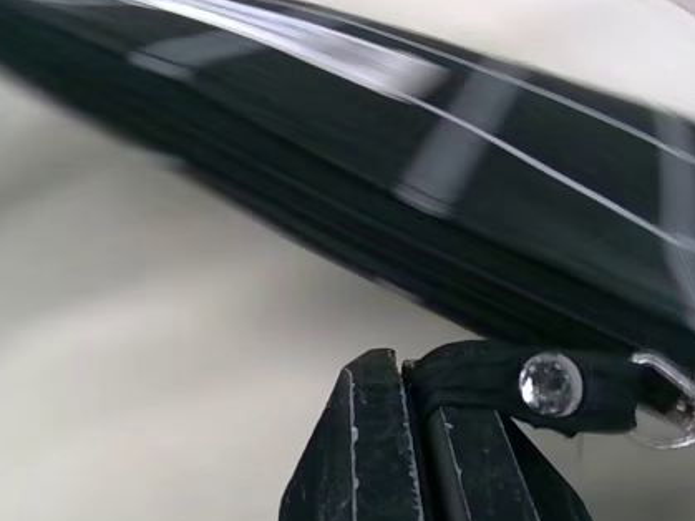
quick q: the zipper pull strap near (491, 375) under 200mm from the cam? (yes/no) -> Yes.
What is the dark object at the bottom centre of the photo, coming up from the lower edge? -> It is the robot's gripper, with its jaws close together.
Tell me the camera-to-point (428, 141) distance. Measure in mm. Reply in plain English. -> It's 126mm away.
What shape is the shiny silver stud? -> The shiny silver stud is round.
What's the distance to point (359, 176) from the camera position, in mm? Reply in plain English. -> The depth is 109mm.
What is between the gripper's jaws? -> The end of a black strap is between the gripper's jaws.
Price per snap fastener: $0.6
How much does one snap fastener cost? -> $0.6
